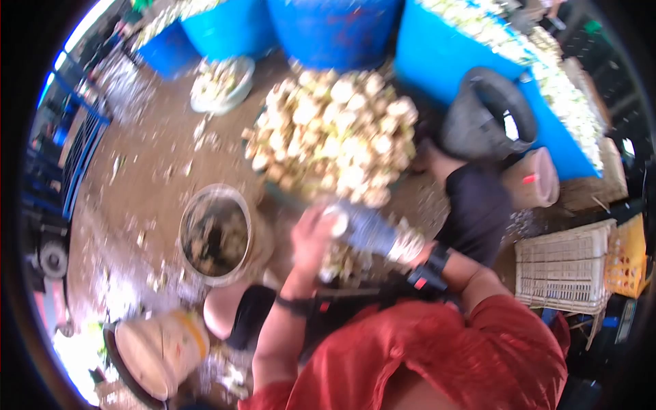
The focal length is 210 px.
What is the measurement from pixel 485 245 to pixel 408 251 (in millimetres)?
180

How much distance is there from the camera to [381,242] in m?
0.364

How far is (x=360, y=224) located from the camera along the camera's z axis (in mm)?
356

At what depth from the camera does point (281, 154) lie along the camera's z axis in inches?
21.27

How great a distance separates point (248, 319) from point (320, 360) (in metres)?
0.169

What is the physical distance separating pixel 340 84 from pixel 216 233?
1.996 feet

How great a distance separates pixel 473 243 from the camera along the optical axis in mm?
357

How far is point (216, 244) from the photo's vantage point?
0.610 m

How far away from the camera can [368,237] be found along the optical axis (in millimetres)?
359

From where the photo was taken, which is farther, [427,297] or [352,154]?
[352,154]

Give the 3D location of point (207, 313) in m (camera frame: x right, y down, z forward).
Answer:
(-0.262, 0.206, 0.305)

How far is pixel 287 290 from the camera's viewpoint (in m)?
0.333

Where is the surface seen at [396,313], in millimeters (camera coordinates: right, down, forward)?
(78, 152, 268)

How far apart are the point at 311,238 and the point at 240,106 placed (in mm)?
828

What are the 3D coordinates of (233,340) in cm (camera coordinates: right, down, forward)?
(-21.1, 25.7, 30.6)

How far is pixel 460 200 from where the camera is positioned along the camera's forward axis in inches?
16.59

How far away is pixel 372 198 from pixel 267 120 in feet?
1.173

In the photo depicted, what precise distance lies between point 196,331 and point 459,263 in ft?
2.917

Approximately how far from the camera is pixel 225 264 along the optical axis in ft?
1.999
